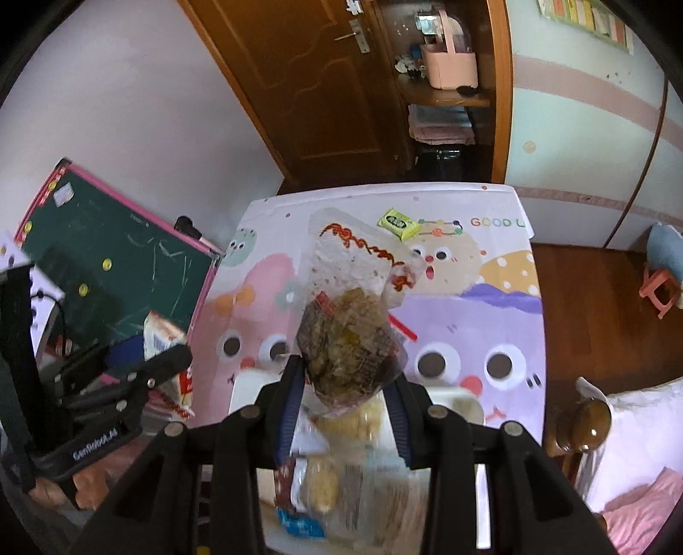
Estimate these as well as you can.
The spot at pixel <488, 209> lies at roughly 0.43 m from the camera.
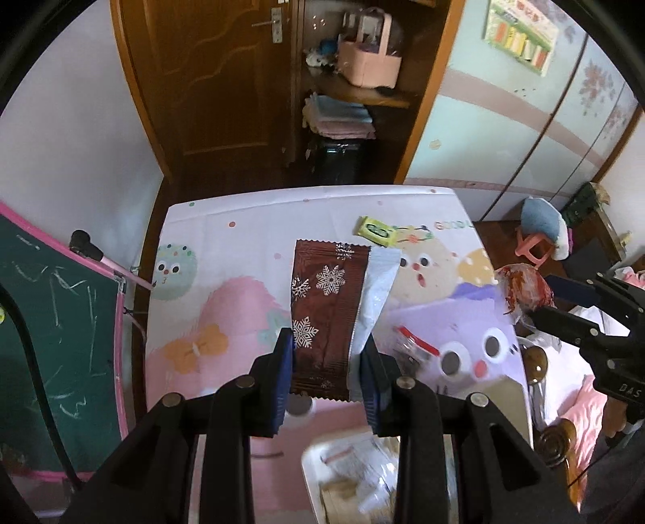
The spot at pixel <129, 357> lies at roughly 0.82 m from the camera.
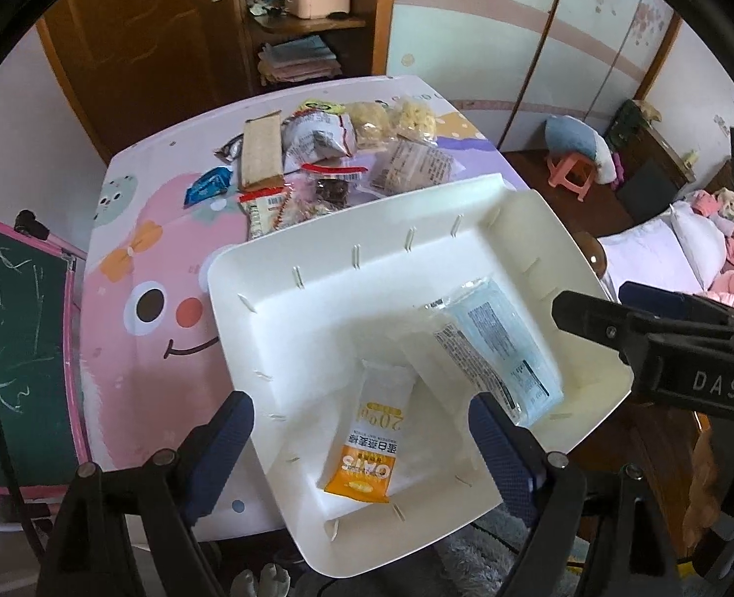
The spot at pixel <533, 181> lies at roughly 1.42 m from the camera.
